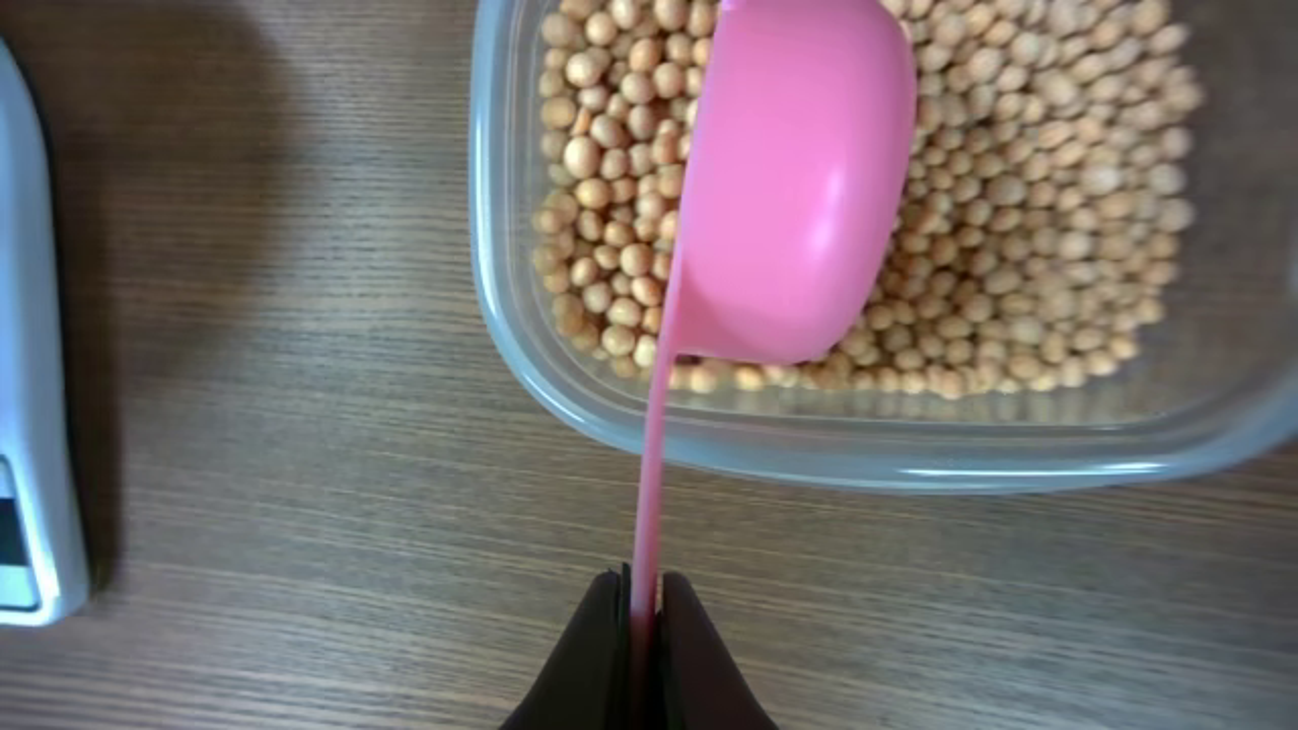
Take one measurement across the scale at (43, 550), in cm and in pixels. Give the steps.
Actual size ~ 15.0 cm
Edges: (44, 157), (44, 623)
Size in the image = 623 - 157 = 466 px
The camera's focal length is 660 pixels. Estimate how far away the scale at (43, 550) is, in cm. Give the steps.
Depth = focal length * actual size / size in the image = 660 * 15.0 / 466 = 21.2 cm
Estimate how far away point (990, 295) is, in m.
0.151
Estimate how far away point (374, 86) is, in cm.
19.9
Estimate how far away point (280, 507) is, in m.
0.215
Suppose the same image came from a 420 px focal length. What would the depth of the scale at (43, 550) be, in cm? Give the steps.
Depth = focal length * actual size / size in the image = 420 * 15.0 / 466 = 13.5 cm
